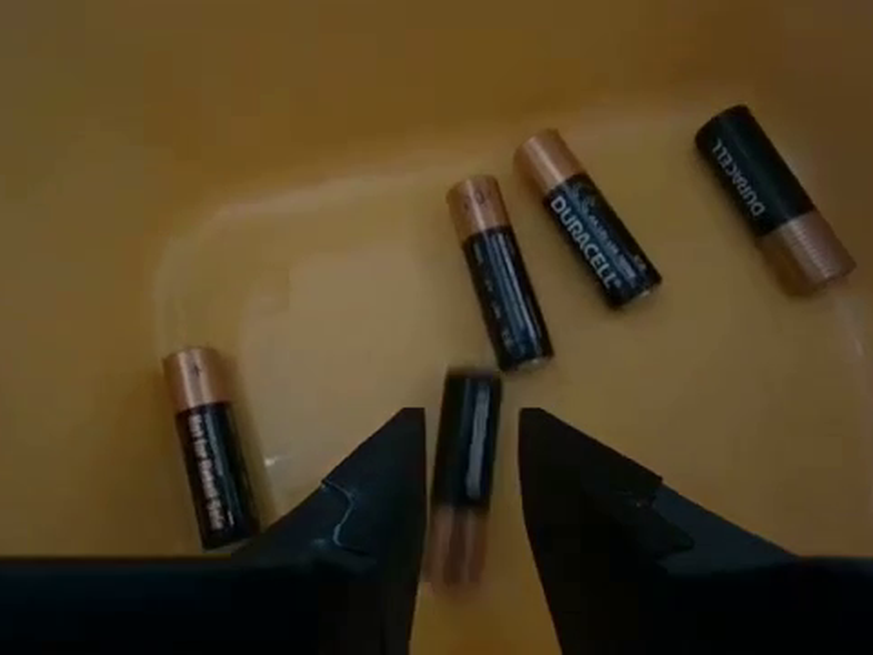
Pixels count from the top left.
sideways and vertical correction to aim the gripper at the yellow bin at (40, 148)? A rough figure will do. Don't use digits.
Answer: Left by eighty-six millimetres / up by forty-nine millimetres
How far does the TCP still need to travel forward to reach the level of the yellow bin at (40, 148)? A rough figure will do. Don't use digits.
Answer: Twenty-nine millimetres
